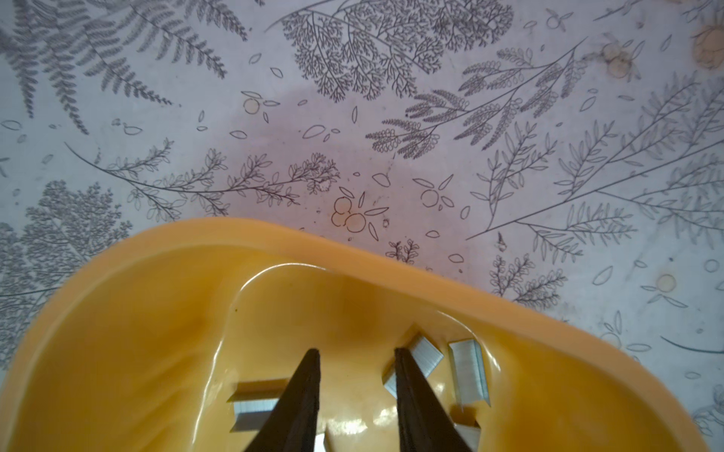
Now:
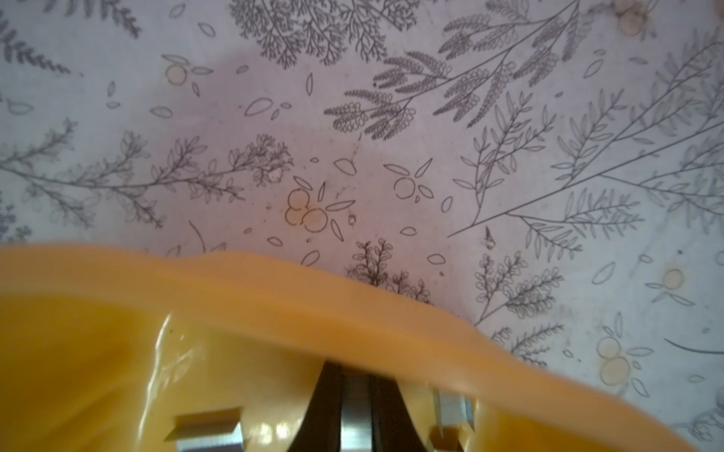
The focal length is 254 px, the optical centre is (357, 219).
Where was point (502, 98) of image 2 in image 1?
[511, 127]
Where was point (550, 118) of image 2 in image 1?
[552, 143]
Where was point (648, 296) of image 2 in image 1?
[643, 297]
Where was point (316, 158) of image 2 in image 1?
[358, 173]
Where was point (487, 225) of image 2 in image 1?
[499, 231]
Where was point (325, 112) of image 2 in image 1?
[366, 136]
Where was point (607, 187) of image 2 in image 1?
[603, 201]
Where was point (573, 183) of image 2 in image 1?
[573, 197]
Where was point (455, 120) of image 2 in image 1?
[472, 144]
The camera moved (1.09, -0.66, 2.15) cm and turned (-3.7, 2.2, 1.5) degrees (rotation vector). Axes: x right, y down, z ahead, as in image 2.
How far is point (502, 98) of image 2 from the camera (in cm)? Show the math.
Match in image 1: (511, 127)
Lens distortion: small, but non-square pixels can throw off triangulation
Depth ≈ 9.9 cm
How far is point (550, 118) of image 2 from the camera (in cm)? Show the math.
Match in image 1: (552, 143)
Lens distortion: small
With the camera's turn undone = (552, 143) rotated by (3.7, -2.2, -1.5) degrees = (539, 122)
Parallax in x = 539 - 550 = -11 px
Pixels from centre = 539 - 357 = 182 px
Depth = (focal length × move right - pixels from centre × move ahead) / parallax = (254 × 1.09 - 182 × 2.15) / (-11) = (276.86 - 391.3) / (-11) = -114.44 / (-11) = 10.4 cm
